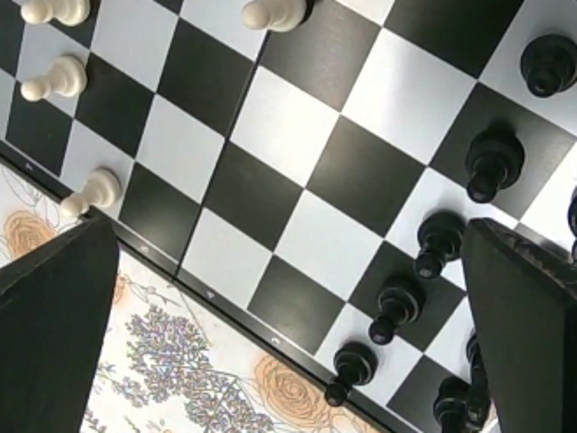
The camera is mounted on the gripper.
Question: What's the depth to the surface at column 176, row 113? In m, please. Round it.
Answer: 0.25 metres.

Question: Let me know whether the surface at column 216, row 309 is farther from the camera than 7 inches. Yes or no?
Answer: Yes.

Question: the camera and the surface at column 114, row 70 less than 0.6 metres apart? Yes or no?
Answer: Yes.

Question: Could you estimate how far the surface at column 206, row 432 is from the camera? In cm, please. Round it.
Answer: 34 centimetres.

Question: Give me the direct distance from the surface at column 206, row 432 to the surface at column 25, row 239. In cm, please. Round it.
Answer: 13 centimetres.

